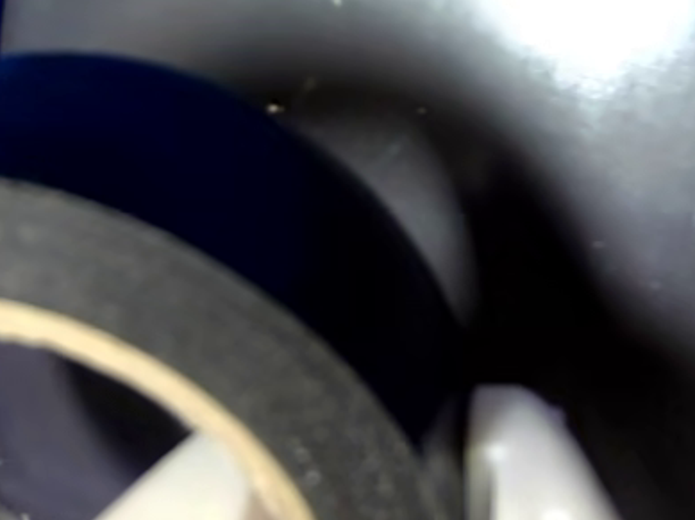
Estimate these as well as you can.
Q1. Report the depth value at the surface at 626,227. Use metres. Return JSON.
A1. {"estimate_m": 0.121}

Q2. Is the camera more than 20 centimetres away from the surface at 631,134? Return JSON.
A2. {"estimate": false}

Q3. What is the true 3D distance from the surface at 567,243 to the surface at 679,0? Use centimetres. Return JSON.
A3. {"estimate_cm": 6.7}

